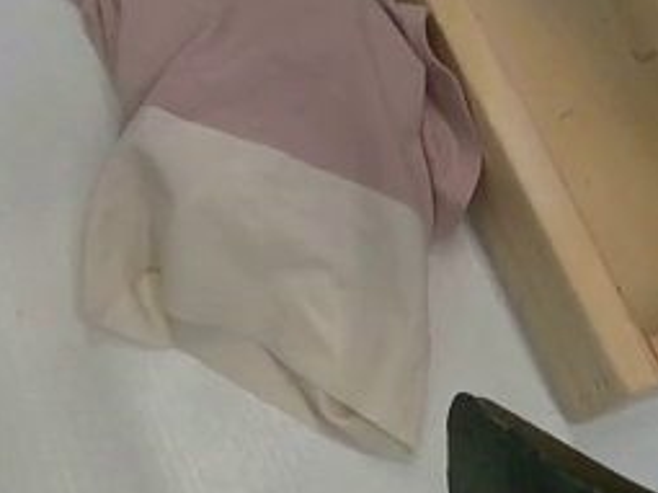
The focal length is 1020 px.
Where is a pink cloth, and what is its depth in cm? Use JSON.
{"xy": [298, 150], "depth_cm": 37.5}
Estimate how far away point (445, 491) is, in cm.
38.0
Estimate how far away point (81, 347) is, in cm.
39.8
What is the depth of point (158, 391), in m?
0.39
